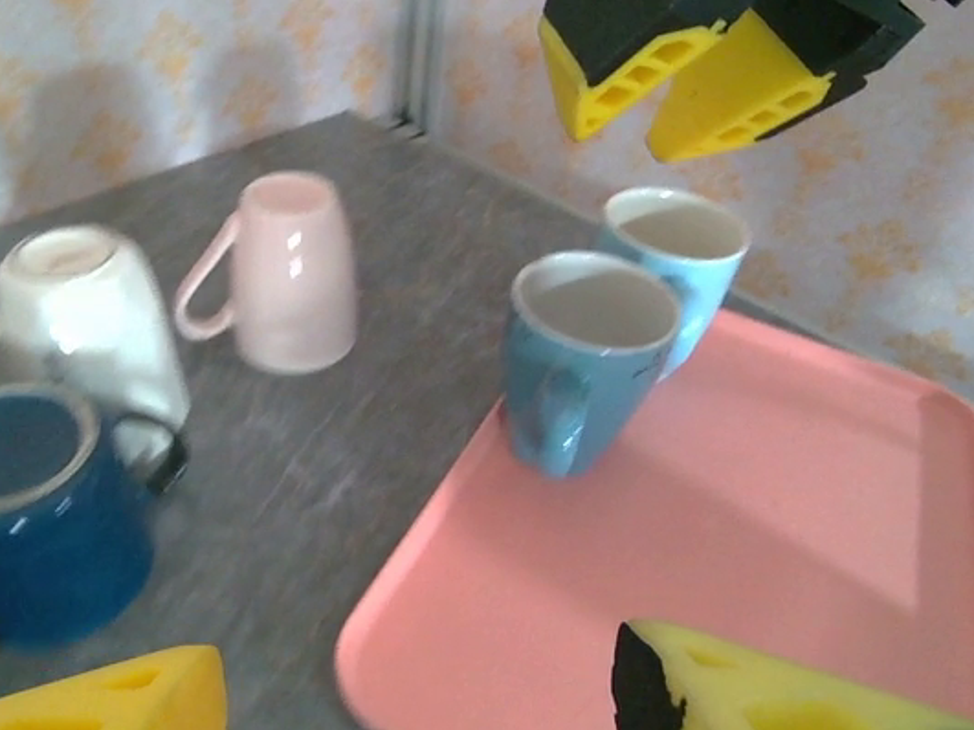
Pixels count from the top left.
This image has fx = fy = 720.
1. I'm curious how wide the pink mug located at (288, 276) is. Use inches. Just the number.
3.8
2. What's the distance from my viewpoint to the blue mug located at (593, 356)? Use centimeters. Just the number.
32.5
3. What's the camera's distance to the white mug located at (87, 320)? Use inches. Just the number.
13.0
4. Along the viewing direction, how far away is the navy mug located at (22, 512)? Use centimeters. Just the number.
26.5
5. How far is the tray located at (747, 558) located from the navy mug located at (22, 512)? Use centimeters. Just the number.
34.0
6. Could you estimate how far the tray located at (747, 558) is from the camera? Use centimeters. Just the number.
37.4
